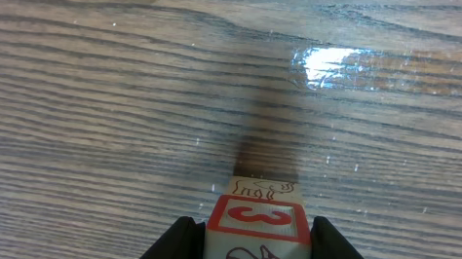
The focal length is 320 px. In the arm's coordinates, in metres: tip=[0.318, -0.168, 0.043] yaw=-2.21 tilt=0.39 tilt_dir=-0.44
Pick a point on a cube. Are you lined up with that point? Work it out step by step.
Cube: pixel (257, 239)
Going straight down, the gripper lands at: (241, 236)
Error right in the image ≈ 0.005 m
Error up in the image ≈ 0.004 m
Image right, in the arm's axes = (cos(yaw), sin(yaw)) = (cos(-2.21), sin(-2.21)) = (-0.597, -0.803)
Image up, in the arm's axes = (-sin(yaw), cos(yaw)) = (0.803, -0.597)
Move = error right × image right + error up × image up = 0.005 × (-0.597, -0.803) + 0.004 × (0.803, -0.597) = (0.000, -0.006) m
New position = tip + move = (0.318, -0.168) + (0.000, -0.006) = (0.318, -0.174) m
Distance to move = √(0.000² + (-0.006)²) = 0.006 m
Lined up (within 0.02 m)? 0.006 < 0.02, so yes
